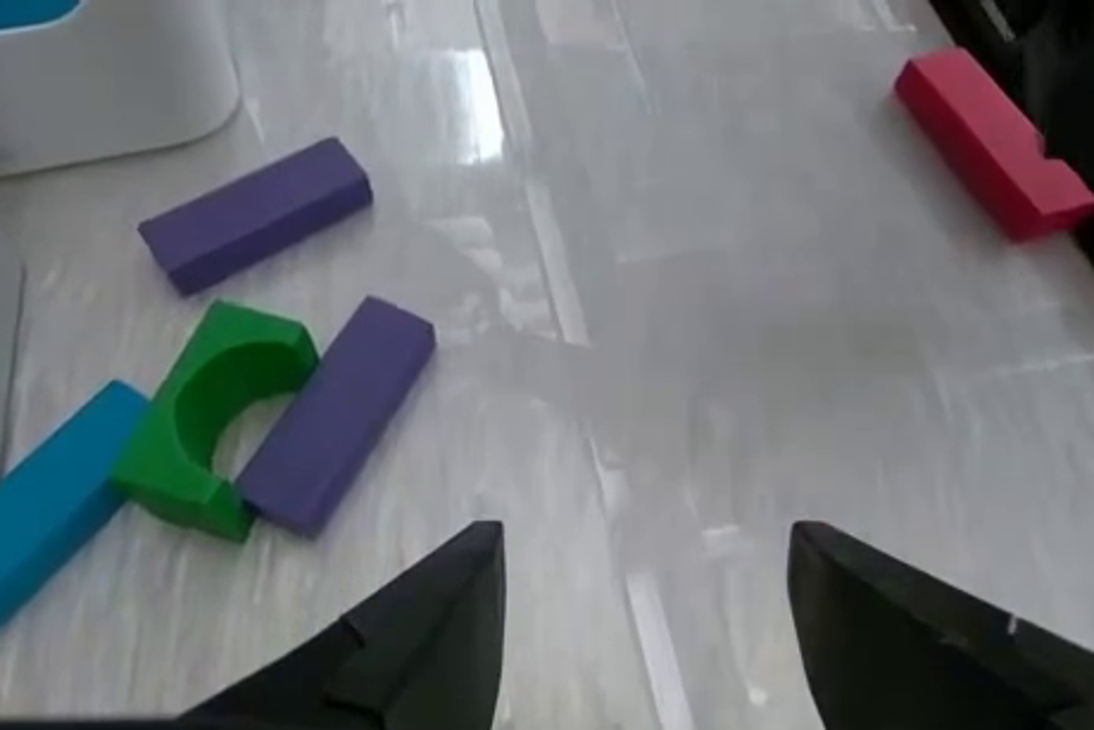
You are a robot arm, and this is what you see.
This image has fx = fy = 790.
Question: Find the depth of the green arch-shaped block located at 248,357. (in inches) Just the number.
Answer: 8.9

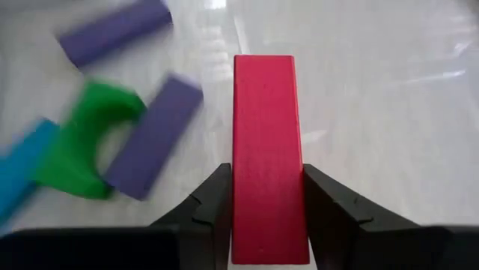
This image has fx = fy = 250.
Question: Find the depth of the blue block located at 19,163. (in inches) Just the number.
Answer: 5.4

